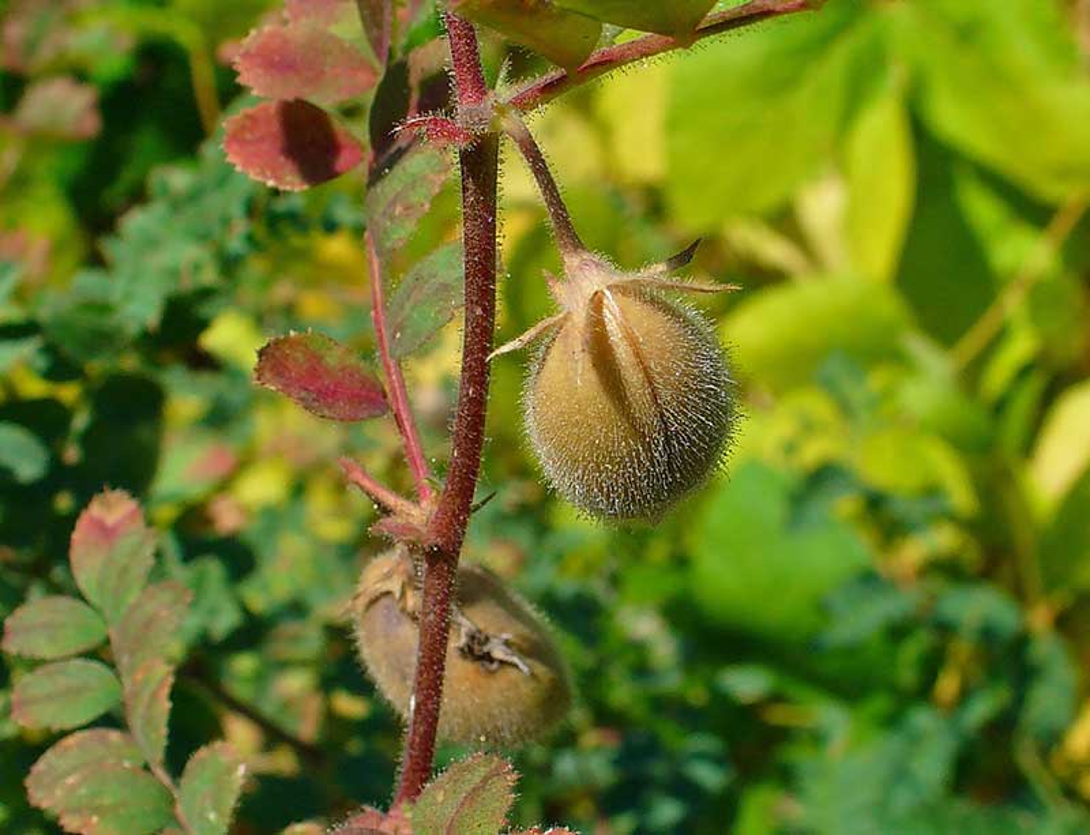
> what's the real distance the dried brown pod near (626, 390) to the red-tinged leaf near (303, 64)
4.3 cm
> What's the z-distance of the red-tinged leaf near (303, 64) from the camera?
17.4 cm
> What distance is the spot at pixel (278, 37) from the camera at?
17.4 cm
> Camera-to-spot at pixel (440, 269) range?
16.9 cm
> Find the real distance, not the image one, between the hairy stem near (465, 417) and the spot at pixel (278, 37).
4.2 cm
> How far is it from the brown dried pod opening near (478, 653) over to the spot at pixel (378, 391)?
2.4 cm
